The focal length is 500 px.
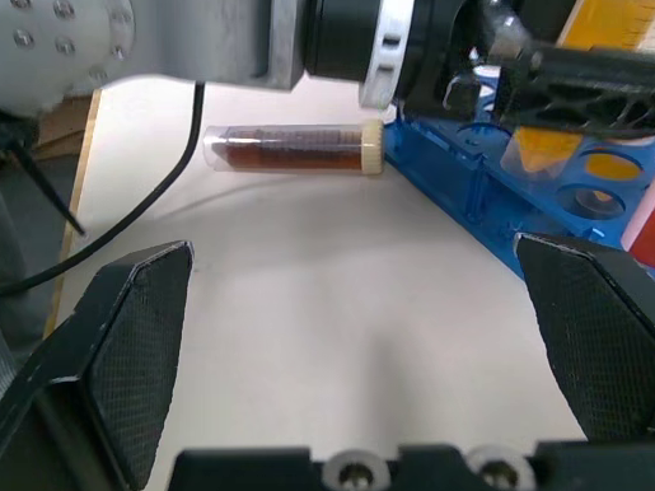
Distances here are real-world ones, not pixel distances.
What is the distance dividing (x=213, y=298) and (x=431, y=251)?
0.111 meters

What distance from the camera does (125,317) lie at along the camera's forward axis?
0.070m

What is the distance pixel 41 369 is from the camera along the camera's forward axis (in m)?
0.060

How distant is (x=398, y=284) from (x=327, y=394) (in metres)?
0.068

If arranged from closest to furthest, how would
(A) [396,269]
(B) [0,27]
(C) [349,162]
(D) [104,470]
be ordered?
1. (D) [104,470]
2. (B) [0,27]
3. (A) [396,269]
4. (C) [349,162]

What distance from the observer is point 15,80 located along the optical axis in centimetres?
15.5

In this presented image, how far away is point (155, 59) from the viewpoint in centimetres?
16.0

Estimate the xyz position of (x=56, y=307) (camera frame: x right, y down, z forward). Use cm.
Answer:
(-13.3, 3.0, 24.1)

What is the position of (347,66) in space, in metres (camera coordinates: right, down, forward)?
(0.007, -0.058, 0.163)

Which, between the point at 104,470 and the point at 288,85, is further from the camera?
the point at 288,85

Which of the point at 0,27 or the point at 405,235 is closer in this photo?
the point at 0,27

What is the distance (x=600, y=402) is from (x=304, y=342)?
0.148 meters

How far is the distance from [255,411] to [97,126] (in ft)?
0.936

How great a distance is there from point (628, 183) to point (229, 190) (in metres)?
0.208

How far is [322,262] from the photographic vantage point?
25.2 cm

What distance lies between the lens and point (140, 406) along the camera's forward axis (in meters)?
0.073

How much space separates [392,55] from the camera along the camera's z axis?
15.8 centimetres

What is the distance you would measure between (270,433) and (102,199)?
19.3 cm

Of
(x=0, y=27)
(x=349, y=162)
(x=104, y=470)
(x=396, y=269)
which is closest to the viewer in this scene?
(x=104, y=470)

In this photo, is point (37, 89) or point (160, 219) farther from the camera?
point (160, 219)

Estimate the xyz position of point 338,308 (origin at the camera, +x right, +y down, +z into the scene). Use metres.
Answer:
(0.005, 0.029, 0.228)

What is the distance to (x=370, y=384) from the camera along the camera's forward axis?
196 millimetres

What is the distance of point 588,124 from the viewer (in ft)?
0.505
